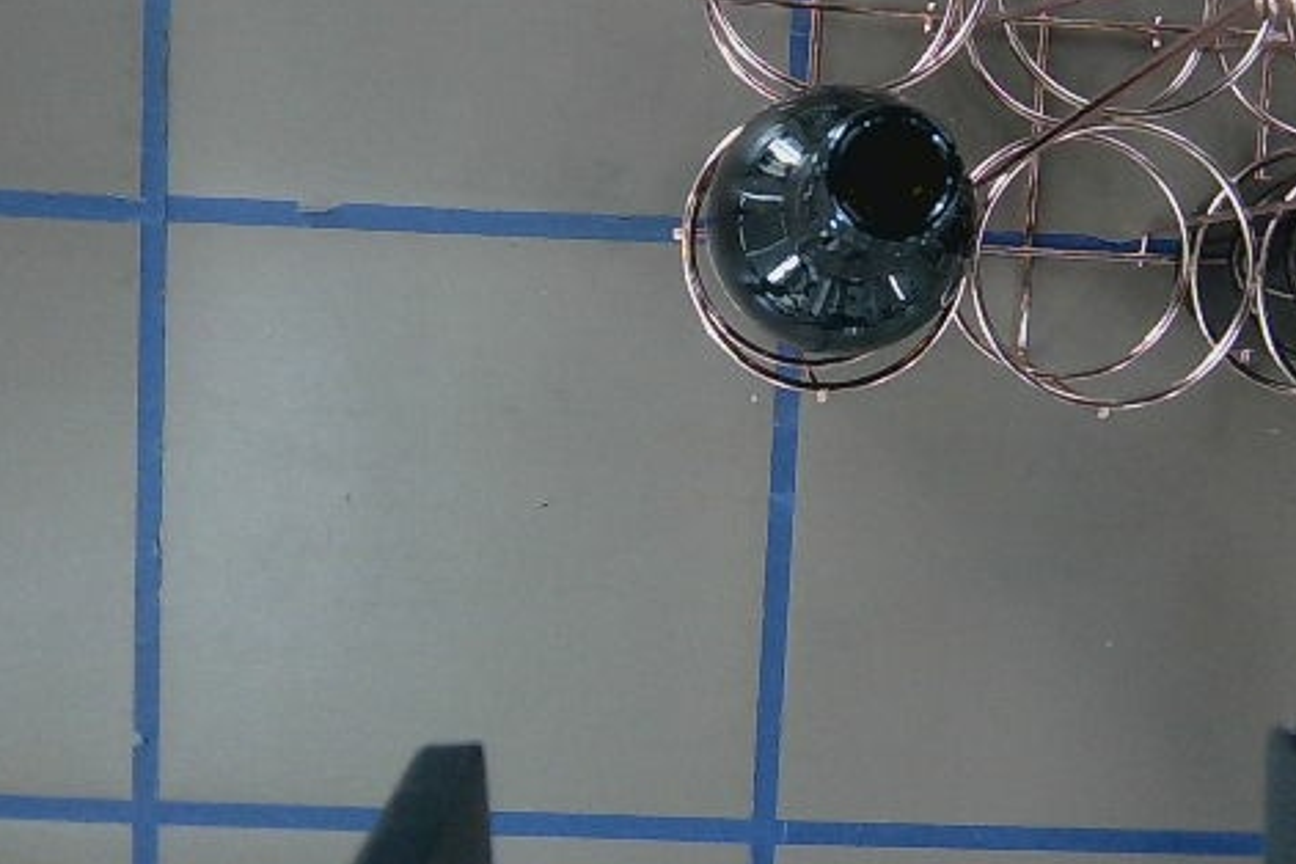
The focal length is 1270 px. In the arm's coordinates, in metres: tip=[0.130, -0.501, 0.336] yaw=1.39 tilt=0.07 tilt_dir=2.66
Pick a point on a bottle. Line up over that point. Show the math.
Bottle: at (843, 196)
Where the gripper would land: (790, 423)
Gap right in the image ~ 0.004 m
Gap up in the image ~ 0.075 m
Image right, in the arm's axes = (cos(yaw), sin(yaw)) = (cos(1.39), sin(1.39)) = (0.180, 0.984)
Image up, in the arm's axes = (-sin(yaw), cos(yaw)) = (-0.984, 0.180)
Move = gap right * image right + gap up * image up = 0.004 * (0.180, 0.984) + 0.075 * (-0.984, 0.180) = (-0.073, 0.017) m
New position = tip + move = (0.130, -0.501) + (-0.073, 0.017) = (0.057, -0.484) m
Distance to move = sqrt((-0.073)**2 + 0.017**2) = 0.075 m
Lined up to begin with (within 0.02 m)? 0.075 >= 0.02, so no
